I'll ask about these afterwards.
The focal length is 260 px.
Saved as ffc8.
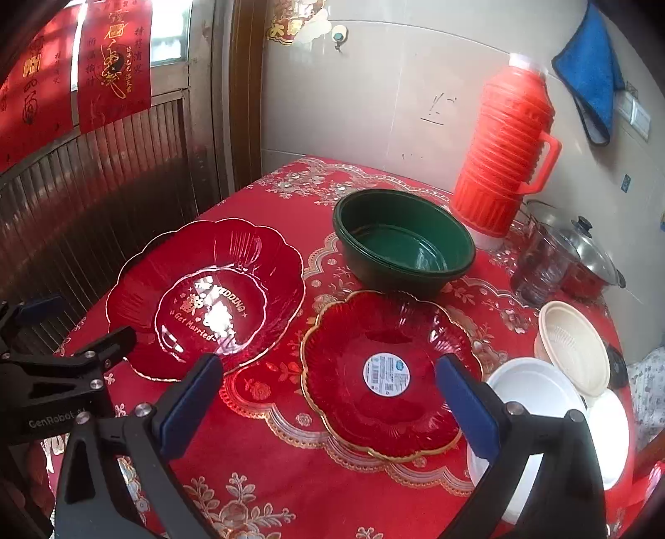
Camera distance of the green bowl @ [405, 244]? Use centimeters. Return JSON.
{"value_cm": 35.3}
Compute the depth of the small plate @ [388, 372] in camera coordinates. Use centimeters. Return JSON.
{"value_cm": 21.6}
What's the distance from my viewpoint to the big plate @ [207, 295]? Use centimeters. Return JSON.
{"value_cm": 25.7}
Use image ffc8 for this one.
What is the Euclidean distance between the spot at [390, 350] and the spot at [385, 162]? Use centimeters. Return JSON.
{"value_cm": 49.7}
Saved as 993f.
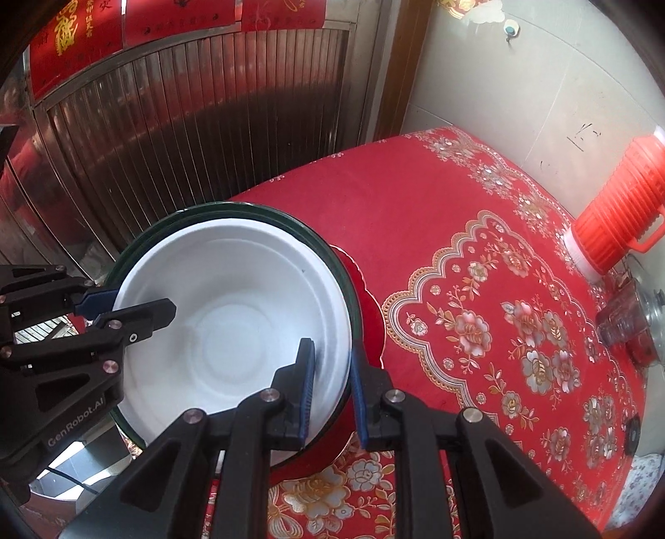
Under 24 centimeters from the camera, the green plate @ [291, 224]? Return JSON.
{"value": true}
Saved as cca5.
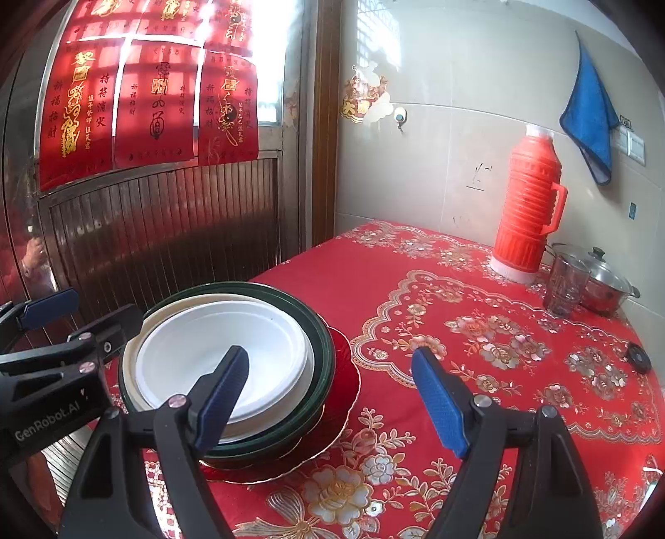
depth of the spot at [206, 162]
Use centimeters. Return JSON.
{"value_cm": 47.4}
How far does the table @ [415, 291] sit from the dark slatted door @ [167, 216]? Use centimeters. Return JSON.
{"value_cm": 50.9}
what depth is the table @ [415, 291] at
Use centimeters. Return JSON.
{"value_cm": 40.6}
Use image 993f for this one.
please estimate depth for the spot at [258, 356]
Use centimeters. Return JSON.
{"value_cm": 14.8}
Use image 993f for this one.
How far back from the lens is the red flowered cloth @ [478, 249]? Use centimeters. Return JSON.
{"value_cm": 28.2}
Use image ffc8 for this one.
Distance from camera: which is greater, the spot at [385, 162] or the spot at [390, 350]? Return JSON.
{"value": "spot at [385, 162]"}
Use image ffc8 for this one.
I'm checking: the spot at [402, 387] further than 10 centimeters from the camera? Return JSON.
{"value": true}
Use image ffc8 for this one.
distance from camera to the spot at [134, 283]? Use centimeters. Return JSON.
{"value_cm": 22.0}
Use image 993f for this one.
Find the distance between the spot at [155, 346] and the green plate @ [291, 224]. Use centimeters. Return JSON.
{"value_cm": 11.6}
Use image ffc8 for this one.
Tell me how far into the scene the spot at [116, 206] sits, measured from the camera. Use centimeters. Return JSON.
{"value_cm": 37.5}
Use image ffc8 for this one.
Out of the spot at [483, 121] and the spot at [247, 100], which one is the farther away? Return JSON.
{"value": "spot at [247, 100]"}
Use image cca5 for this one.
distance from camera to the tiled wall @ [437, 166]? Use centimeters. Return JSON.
{"value_cm": 64.5}
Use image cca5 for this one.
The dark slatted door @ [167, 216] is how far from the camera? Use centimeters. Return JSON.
{"value_cm": 44.8}
